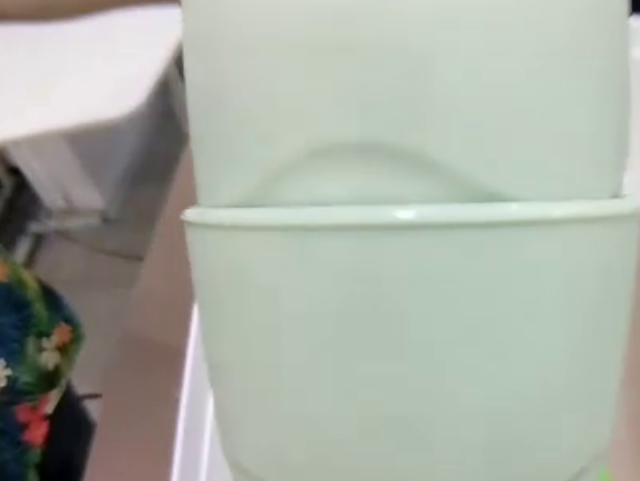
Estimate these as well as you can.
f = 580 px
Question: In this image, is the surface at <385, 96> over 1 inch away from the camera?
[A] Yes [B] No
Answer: A

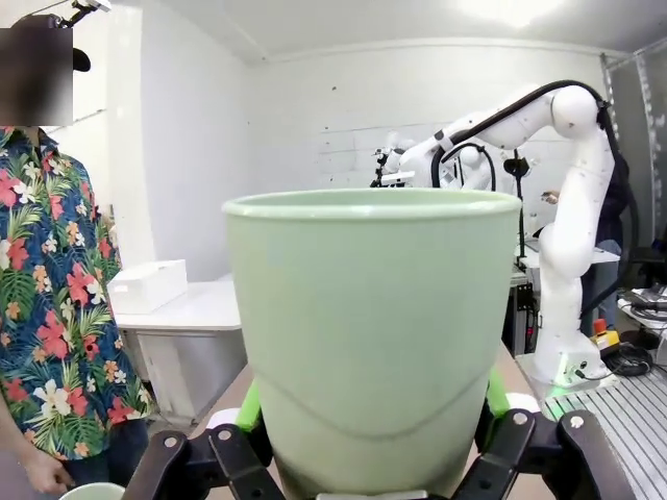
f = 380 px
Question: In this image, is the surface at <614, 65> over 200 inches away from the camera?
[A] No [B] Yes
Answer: A

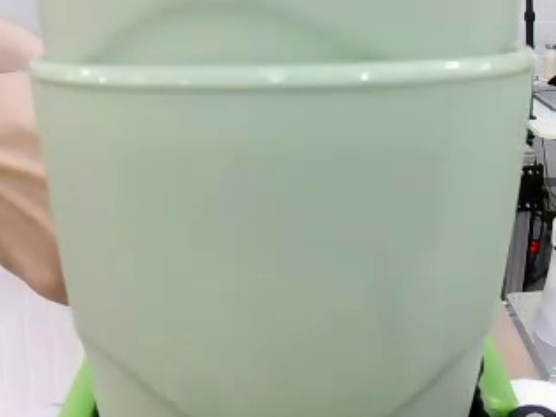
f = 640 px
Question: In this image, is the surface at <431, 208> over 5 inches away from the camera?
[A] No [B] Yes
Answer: A

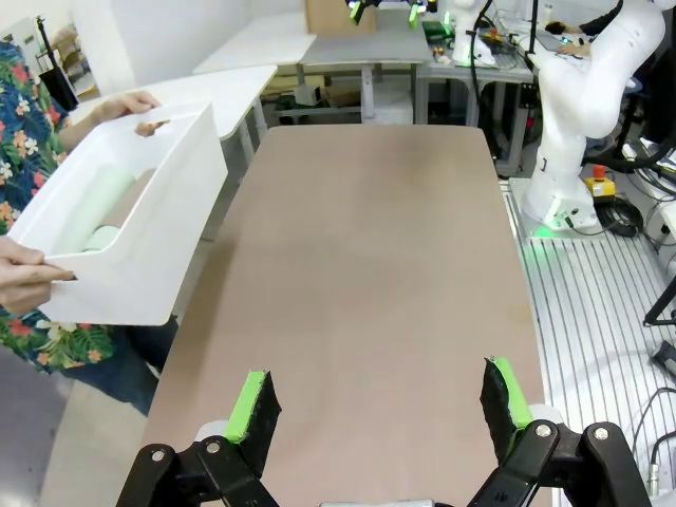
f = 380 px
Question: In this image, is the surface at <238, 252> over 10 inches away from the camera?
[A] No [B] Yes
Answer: B

